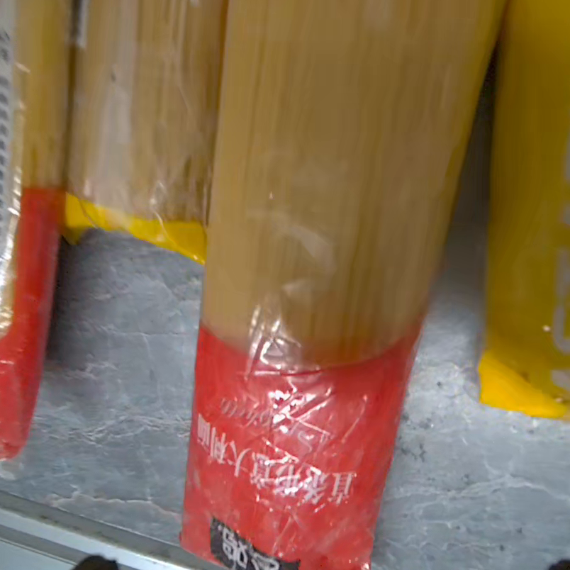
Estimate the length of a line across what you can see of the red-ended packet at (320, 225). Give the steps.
Physical span ≈ 7.0 cm
Opposite edges: (211, 200), (440, 254)
Span in pixels = sqrt((440 - 211)^2 + (254 - 200)^2) = 235 px
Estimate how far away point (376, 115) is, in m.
0.12
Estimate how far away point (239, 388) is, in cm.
15.1
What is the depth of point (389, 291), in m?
0.14
